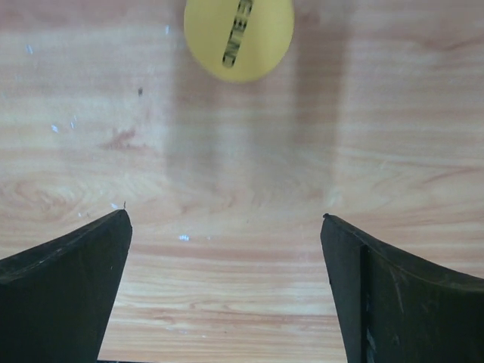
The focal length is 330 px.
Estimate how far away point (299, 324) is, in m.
0.238
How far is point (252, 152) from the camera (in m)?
0.173
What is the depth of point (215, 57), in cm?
14.8
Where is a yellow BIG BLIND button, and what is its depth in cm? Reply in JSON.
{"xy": [239, 30], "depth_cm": 14.3}
